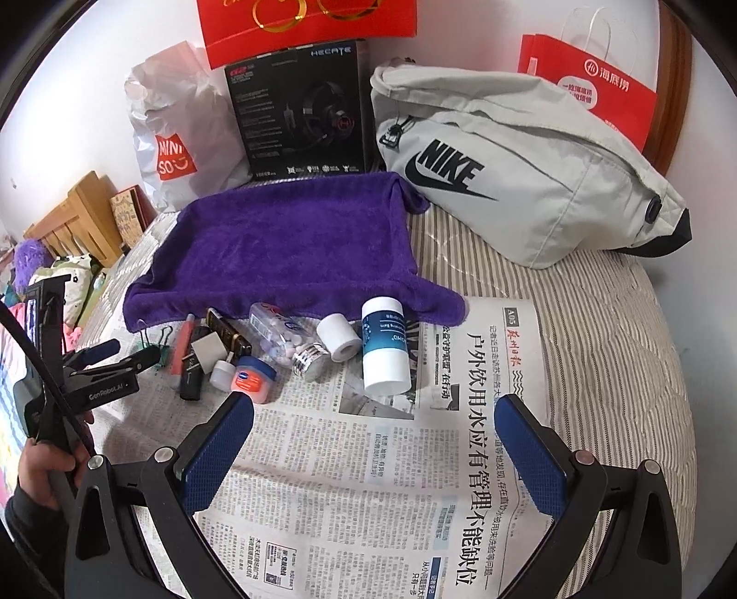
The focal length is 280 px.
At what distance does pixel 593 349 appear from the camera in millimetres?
229

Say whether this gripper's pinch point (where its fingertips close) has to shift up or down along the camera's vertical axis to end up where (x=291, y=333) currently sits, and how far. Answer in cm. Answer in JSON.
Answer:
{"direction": "up", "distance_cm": 2.1}

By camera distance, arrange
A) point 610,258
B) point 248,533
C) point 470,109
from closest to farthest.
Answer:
1. point 248,533
2. point 470,109
3. point 610,258

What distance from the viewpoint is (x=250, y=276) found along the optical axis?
0.984 feet

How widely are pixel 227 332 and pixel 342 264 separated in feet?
0.457

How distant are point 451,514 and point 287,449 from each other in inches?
5.14

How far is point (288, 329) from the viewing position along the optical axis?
0.221m

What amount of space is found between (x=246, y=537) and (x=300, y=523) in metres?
0.048

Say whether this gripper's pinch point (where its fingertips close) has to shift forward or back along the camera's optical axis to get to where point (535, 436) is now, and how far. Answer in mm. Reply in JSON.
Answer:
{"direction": "back", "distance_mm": 55}

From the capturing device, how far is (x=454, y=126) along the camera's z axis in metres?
0.279

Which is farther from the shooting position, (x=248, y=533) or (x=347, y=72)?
(x=347, y=72)

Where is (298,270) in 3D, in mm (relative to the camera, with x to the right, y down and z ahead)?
(-83, -47, 300)

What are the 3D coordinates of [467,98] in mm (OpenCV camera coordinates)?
(113, -261, 258)

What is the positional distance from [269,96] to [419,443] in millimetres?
477

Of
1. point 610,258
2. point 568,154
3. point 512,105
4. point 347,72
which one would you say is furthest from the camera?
point 610,258

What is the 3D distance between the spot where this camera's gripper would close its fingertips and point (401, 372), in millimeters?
74

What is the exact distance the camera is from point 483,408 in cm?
20.7

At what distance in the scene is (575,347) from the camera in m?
0.233

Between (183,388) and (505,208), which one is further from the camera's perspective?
(505,208)

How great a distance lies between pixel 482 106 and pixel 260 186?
0.320 m

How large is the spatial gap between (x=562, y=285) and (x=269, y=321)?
31.4 cm

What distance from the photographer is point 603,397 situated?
19.9cm

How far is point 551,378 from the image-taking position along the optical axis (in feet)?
0.709

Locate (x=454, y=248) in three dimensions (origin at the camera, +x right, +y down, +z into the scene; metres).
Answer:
(0.093, -0.077, 0.316)

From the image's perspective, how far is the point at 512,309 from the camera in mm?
246

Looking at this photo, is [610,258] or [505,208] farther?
[610,258]

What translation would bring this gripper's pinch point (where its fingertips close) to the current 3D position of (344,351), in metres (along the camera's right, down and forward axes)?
(-0.025, -0.006, 0.101)
